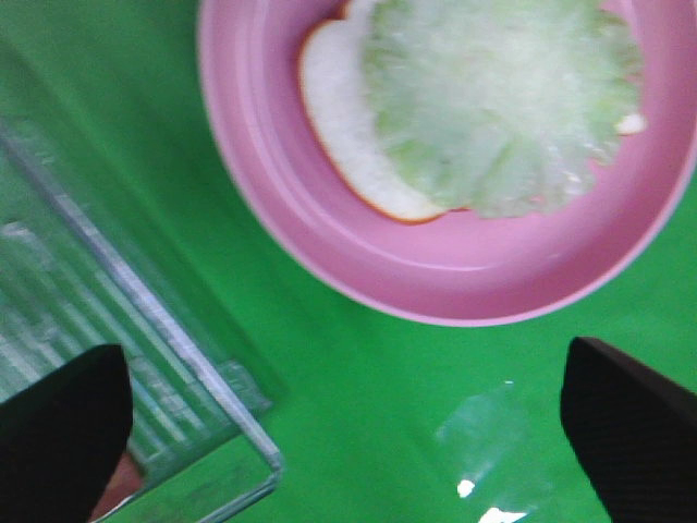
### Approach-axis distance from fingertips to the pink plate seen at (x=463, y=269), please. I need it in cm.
12.9 centimeters

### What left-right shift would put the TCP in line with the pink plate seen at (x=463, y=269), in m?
right 0.057 meters

